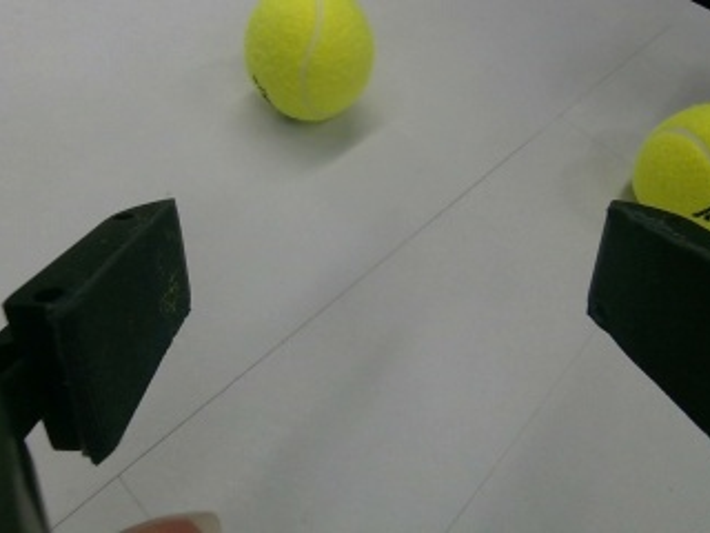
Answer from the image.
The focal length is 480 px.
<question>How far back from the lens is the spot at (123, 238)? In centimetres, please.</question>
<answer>Somewhere near 7.8 centimetres.</answer>
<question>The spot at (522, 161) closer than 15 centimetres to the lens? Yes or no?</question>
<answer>no</answer>
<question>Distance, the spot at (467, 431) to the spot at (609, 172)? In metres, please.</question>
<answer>Around 0.188 metres, point to point.</answer>
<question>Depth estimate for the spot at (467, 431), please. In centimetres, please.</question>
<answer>The spot at (467, 431) sits about 18.7 centimetres away.</answer>
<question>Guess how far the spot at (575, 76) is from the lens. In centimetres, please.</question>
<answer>About 33.4 centimetres.</answer>
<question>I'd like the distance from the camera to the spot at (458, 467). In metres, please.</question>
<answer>Somewhere near 0.179 metres.</answer>
